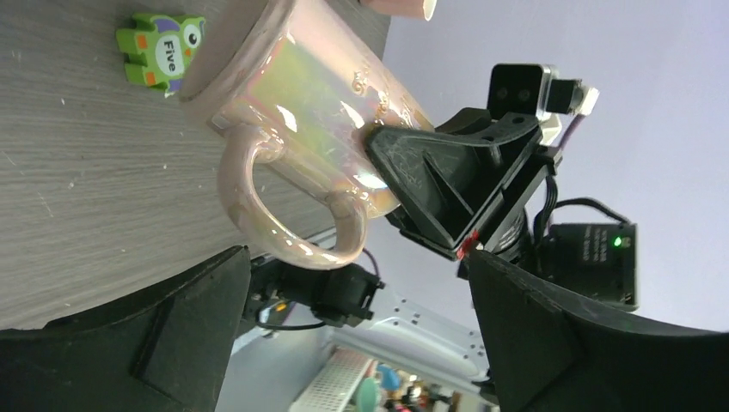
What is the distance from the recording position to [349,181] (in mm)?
183

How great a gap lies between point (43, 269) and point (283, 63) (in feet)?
0.781

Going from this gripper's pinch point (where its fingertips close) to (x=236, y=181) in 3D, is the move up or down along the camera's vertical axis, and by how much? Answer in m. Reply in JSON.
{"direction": "up", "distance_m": 0.028}

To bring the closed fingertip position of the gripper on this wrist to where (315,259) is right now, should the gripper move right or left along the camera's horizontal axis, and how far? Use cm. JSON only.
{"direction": "left", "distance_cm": 1.9}

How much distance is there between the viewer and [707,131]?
63.8 centimetres

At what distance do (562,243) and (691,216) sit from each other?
1.978 feet

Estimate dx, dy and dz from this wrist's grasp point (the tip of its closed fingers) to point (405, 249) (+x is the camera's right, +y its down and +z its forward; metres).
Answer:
(0.095, 0.075, 0.691)

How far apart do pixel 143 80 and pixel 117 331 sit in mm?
257

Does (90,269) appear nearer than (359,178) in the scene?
No

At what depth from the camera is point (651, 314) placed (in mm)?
698

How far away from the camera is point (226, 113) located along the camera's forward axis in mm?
148

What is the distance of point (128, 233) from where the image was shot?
308 mm

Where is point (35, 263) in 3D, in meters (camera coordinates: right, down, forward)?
(-0.221, 0.037, 0.247)

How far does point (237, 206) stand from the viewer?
147 mm

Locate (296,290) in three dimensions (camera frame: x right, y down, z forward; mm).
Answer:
(-101, 122, 550)

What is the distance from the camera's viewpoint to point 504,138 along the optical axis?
216 millimetres

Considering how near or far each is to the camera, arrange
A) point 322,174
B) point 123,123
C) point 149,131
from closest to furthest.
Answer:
point 322,174
point 123,123
point 149,131

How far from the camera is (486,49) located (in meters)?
0.729

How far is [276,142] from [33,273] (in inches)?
8.50

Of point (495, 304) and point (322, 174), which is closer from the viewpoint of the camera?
point (495, 304)

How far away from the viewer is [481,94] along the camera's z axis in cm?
74.3

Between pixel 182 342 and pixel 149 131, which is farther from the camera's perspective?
pixel 149 131

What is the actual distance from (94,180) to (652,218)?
83.9cm

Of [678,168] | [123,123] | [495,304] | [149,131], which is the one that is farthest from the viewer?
[678,168]

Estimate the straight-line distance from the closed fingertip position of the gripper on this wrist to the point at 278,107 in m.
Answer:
0.068

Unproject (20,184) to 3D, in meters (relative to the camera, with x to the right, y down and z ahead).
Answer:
(-0.213, -0.014, 0.228)

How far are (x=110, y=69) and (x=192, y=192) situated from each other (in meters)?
0.134
